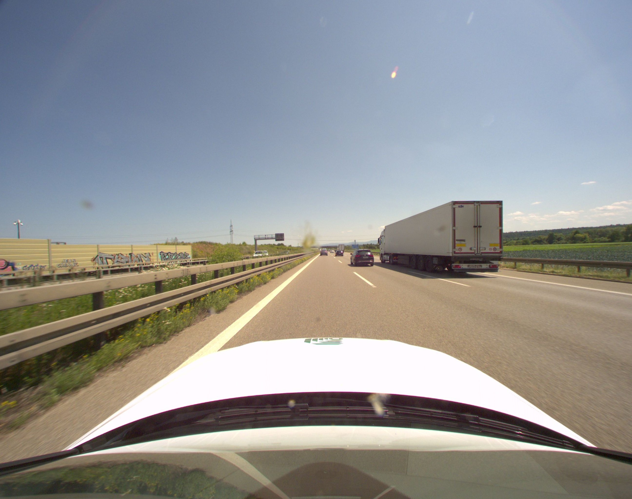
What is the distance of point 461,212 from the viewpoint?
11625mm

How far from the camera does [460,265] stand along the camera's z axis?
13108mm

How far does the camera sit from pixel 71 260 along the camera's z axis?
26.1 metres

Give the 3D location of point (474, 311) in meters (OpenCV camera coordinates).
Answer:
(3.75, 1.54, 5.76)

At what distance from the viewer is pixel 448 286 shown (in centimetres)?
969

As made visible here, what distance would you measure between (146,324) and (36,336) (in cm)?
136

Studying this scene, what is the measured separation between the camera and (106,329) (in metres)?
3.35

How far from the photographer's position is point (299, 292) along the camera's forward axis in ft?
28.2

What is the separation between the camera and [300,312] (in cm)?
602

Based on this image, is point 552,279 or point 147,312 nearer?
point 147,312

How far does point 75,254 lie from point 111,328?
33534 millimetres

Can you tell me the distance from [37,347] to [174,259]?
47.8 meters

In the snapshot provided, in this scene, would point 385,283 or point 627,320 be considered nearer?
point 627,320

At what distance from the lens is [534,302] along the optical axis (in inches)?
264

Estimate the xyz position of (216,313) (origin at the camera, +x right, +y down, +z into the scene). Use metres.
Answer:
(-2.57, 1.60, 5.84)

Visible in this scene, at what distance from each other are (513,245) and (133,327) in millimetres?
14387

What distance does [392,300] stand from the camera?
23.7ft

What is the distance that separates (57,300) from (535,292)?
11896 mm

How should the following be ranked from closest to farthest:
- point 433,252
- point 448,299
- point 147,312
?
point 147,312
point 448,299
point 433,252

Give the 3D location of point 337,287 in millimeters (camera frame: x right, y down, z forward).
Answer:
(696, 1622, 9939)

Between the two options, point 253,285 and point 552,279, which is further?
point 552,279

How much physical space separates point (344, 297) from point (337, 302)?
81 centimetres

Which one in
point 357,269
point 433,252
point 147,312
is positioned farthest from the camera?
point 357,269
